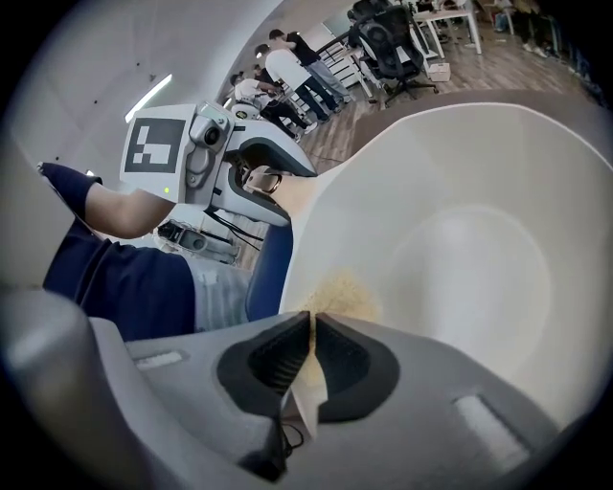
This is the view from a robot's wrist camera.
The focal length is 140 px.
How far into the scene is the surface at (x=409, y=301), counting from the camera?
13.4 cm
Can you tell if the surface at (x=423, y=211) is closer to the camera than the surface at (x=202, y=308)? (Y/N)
Y
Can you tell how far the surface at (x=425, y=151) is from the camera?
11.4 cm
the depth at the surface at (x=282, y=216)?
15.8 cm
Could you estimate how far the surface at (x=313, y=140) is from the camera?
205.2 cm
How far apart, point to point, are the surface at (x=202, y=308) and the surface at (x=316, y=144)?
235.2 cm
